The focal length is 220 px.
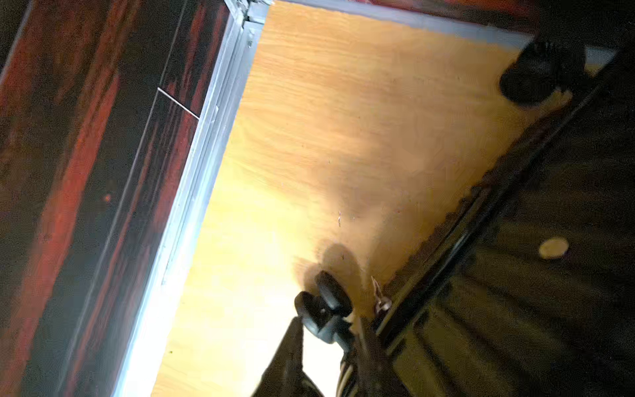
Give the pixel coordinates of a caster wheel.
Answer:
[322,309]

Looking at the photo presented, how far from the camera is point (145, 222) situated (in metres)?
0.281

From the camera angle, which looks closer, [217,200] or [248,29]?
[217,200]

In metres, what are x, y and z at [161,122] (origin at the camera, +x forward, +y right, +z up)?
(0.269, -0.193, 0.085)

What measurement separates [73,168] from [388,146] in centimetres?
31.9

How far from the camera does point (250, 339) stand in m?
0.266

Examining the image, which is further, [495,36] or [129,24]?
[495,36]

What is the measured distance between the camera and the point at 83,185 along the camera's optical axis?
0.695 feet

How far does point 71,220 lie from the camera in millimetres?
210

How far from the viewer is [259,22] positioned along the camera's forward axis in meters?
0.312

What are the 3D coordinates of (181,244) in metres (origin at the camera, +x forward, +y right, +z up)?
(0.295, -0.185, -0.058)

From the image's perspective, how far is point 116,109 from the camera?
22.0cm

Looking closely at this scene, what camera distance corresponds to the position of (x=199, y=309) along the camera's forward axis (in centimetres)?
27.4

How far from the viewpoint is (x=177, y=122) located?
0.289 meters

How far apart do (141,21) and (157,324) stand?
32.7 cm

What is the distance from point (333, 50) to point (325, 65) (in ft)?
0.074

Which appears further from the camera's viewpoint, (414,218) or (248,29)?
(248,29)

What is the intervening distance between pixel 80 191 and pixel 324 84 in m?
0.280
